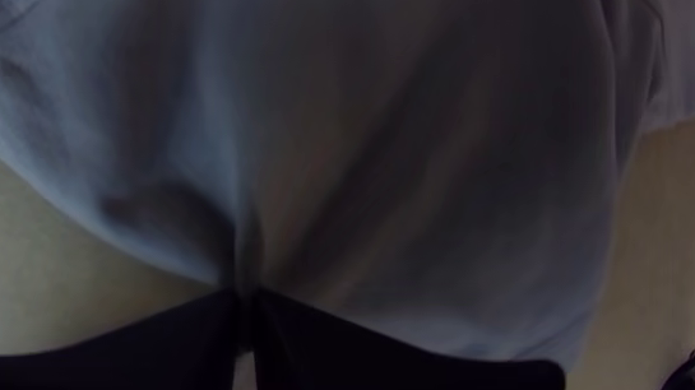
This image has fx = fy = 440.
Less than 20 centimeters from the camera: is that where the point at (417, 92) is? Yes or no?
yes
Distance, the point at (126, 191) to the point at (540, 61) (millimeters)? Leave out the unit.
112
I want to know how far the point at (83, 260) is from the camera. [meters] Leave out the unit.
0.098
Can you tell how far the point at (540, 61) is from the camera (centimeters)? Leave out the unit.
10.9
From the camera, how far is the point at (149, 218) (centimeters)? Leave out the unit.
9.9
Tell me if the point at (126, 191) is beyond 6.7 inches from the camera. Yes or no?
no
